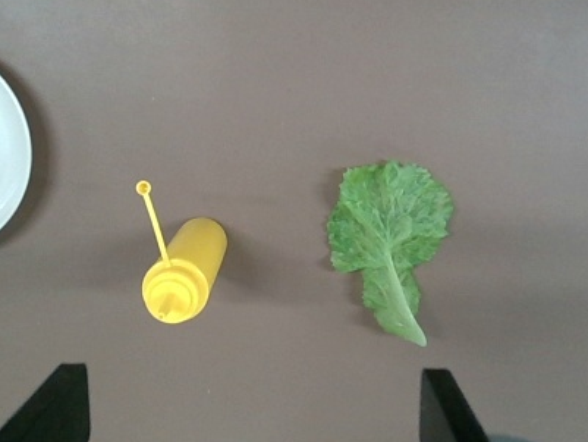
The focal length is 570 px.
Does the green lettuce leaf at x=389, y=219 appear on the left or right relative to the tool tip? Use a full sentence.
With respect to the fingers, the green lettuce leaf at x=389, y=219 is located on the right.
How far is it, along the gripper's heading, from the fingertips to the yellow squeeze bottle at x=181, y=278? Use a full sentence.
Projected onto the approach axis, the distance from the fingertips to the yellow squeeze bottle at x=181, y=278 comes to 22.7cm.
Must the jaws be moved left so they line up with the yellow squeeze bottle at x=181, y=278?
yes
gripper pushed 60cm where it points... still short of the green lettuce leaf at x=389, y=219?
no
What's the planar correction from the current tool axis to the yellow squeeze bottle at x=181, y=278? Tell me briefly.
It's 6.7cm left and 3.9cm down in the gripper's frame.
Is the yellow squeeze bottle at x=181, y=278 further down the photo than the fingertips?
No.
